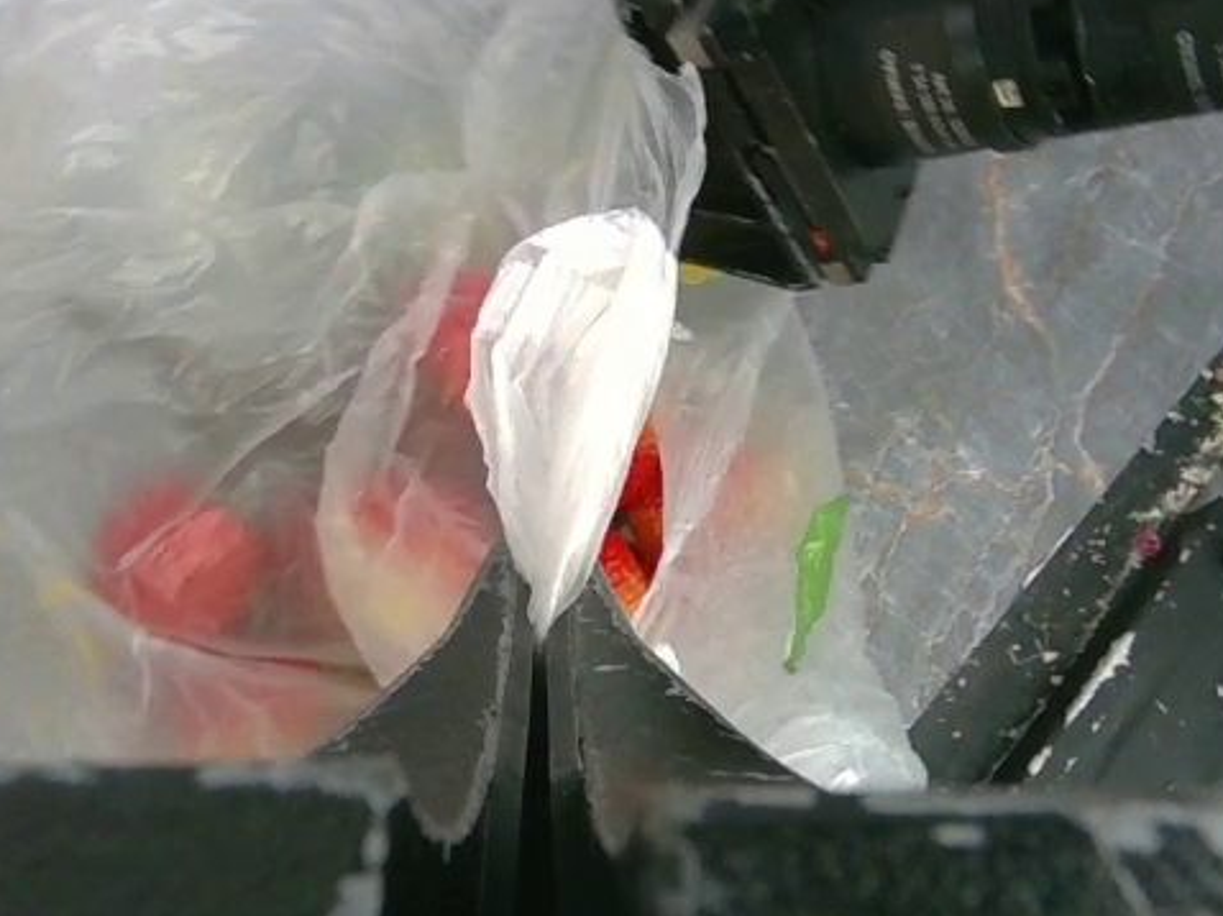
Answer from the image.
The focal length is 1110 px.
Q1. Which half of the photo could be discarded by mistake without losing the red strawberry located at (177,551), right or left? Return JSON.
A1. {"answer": "right"}

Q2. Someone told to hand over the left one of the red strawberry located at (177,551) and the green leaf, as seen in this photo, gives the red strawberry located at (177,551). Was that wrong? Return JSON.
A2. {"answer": "no"}

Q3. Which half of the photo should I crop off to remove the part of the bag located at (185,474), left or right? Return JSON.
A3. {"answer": "left"}

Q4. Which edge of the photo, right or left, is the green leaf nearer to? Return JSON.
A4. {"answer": "right"}

